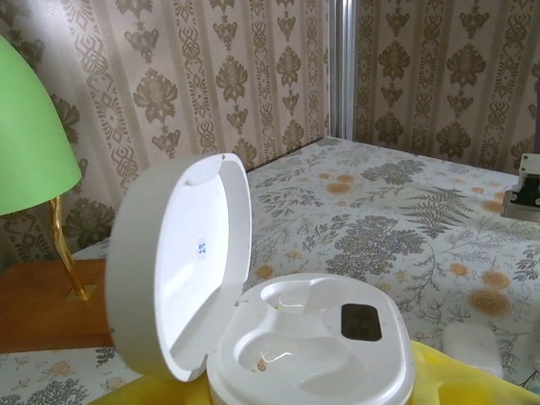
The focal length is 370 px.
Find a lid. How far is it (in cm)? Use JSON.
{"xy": [180, 248], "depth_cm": 8.1}
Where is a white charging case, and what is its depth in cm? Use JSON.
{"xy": [305, 356], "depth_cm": 7.1}
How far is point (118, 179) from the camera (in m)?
0.51
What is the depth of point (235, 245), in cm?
10.5
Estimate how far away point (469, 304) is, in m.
0.37
